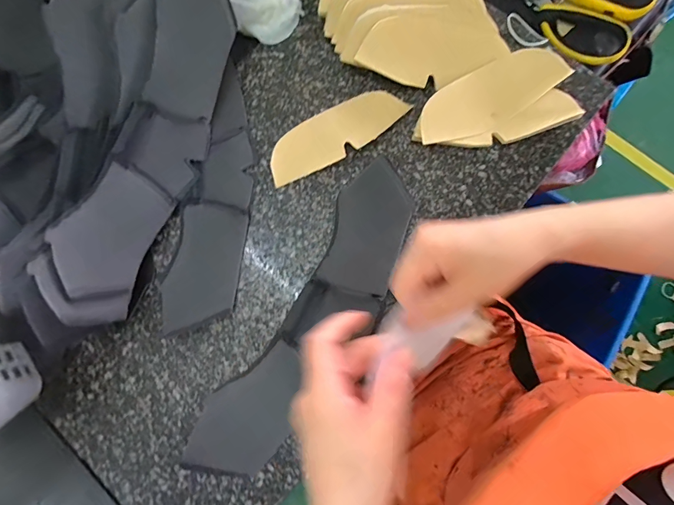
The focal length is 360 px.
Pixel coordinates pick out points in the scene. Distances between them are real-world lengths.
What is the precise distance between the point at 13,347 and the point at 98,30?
286 millimetres

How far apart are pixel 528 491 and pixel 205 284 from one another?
1.024 feet

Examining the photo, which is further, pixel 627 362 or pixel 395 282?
pixel 627 362

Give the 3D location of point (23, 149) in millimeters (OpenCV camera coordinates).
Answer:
(-289, -95, 332)

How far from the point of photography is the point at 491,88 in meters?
0.375

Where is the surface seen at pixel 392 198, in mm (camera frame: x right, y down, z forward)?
(56, -55, 367)

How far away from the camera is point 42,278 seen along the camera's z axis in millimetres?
276

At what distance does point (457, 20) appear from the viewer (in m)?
0.378

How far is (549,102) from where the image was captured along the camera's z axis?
1.246 feet

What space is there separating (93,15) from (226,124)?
139 millimetres

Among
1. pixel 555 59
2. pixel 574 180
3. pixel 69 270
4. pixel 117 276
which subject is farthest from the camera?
pixel 574 180

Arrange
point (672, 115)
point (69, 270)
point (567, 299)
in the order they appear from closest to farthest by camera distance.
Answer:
point (69, 270) < point (567, 299) < point (672, 115)

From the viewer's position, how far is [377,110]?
39.6 centimetres

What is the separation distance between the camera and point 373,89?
404 millimetres

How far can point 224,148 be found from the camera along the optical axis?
39.4cm

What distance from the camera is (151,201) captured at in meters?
0.360

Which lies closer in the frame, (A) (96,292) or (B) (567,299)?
(A) (96,292)

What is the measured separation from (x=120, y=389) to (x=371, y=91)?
40.5 cm

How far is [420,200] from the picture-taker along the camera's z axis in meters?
0.379

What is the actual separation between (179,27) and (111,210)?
7.22 inches

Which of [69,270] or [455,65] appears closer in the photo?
[69,270]

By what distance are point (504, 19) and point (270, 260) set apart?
0.385 m

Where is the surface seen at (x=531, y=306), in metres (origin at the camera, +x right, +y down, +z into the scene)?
(0.442, 0.124, 0.819)
